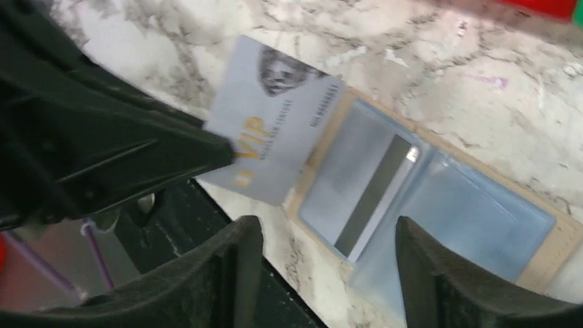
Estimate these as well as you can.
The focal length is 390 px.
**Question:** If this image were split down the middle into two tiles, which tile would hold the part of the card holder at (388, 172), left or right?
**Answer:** right

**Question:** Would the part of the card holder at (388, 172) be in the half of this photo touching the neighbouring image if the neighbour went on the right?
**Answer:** yes

